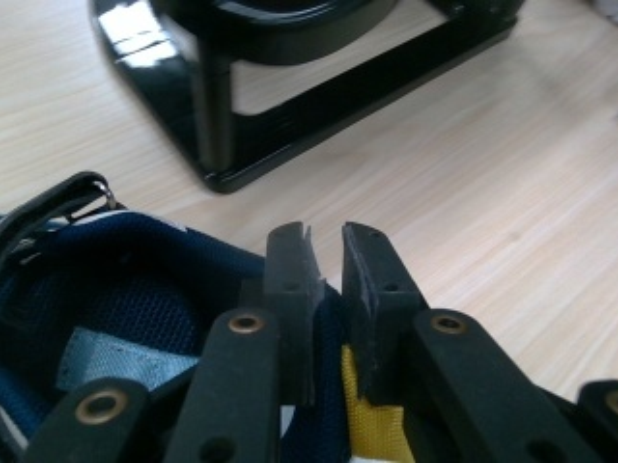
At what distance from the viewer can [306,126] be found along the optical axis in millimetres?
236

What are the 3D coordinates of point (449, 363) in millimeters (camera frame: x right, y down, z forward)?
(21, 20, 63)

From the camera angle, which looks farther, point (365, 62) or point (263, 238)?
point (365, 62)

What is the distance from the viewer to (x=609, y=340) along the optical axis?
220 mm

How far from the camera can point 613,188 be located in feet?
0.88

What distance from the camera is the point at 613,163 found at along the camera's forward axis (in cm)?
27.7

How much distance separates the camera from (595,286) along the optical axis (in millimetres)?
233

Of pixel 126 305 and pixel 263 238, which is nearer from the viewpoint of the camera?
pixel 126 305

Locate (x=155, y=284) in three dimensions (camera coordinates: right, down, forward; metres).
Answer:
(-0.057, 0.020, 0.151)

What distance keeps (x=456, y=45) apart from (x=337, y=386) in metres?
0.27

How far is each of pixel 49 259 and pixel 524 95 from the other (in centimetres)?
29.8

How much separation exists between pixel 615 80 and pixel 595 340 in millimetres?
207

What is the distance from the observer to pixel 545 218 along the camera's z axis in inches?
9.73

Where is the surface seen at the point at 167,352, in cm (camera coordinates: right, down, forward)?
(-5.1, 4.4, 14.8)

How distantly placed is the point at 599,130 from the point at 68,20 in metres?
0.35

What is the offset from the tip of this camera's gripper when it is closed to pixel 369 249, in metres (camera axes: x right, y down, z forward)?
(0.011, -0.003, -0.020)

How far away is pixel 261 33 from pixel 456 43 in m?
0.20

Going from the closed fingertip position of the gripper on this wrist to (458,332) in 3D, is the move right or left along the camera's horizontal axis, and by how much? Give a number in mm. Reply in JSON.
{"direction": "right", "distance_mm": 22}

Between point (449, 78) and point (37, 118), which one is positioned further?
point (449, 78)

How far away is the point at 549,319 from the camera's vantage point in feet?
0.72

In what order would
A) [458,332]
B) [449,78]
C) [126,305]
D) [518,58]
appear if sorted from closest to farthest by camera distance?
[458,332], [126,305], [449,78], [518,58]

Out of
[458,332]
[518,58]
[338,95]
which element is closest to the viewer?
[458,332]

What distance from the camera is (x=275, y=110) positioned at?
23.7cm

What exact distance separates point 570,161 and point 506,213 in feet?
0.22

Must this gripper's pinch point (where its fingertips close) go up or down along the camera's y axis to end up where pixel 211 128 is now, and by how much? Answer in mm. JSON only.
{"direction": "up", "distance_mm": 53}

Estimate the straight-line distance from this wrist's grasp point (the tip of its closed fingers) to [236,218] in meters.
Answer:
0.11

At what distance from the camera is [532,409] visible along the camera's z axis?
0.05 m
